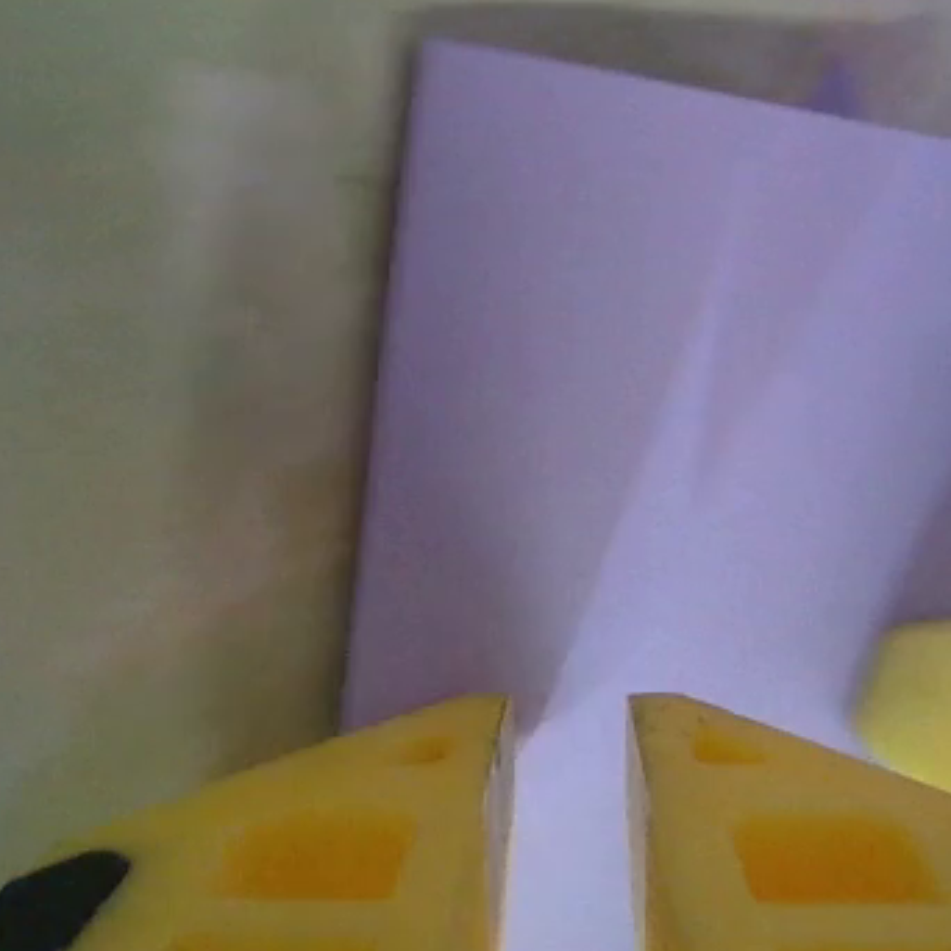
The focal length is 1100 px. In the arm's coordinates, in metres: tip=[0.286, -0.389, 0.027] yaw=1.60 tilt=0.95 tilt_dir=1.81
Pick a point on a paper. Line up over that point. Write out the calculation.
Paper: pixel (724, 393)
Spot straight below the gripper: (522, 655)
Gap right in the image ≈ 0.028 m
Gap up in the image ≈ 0.017 m
Image right, in the arm's axes = (cos(yaw), sin(yaw)) = (cos(1.60), sin(1.60)) = (-0.029, 1.000)
Image up, in the arm's axes = (-sin(yaw), cos(yaw)) = (-1.000, -0.029)
Move = gap right × image right + gap up × image up = 0.028 × (-0.029, 1.000) + 0.017 × (-1.000, -0.029) = (-0.018, 0.028) m
Goal = tip + move = (0.286, -0.389) + (-0.018, 0.028) = (0.268, -0.361) m
Length of the move = √((-0.018)² + 0.028²) = 0.033 m
Lined up to begin with (within 0.02 m)? 0.033 ≥ 0.02, so no
